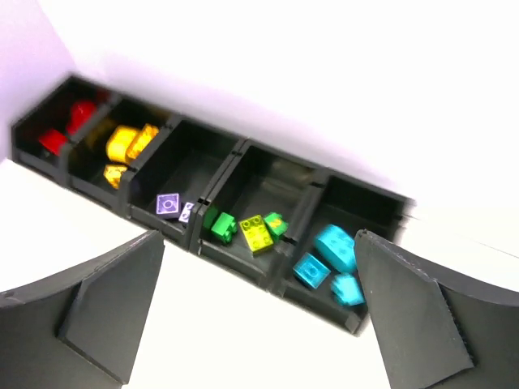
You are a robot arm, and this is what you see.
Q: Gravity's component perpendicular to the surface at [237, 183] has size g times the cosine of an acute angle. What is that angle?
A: 89 degrees
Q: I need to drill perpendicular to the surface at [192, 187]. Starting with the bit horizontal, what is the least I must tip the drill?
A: 90 degrees
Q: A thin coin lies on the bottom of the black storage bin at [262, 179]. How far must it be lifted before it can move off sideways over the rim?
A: 3.0 inches
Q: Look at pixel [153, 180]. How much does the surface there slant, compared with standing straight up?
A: 0 degrees
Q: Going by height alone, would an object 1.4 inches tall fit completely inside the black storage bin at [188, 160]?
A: Yep
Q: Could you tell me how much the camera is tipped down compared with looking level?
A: 59 degrees
